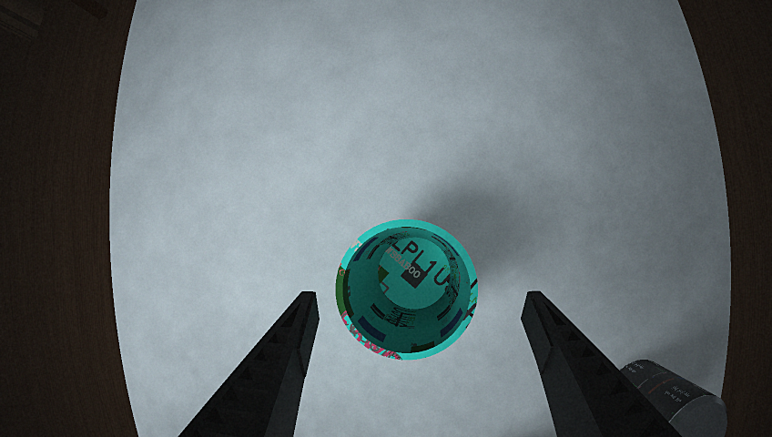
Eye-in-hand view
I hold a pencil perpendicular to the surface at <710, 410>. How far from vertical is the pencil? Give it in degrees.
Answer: 0
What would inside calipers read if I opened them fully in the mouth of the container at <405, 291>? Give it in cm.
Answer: 7
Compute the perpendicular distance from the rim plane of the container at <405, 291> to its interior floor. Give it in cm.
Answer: 11
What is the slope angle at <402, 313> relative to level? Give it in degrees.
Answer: 85
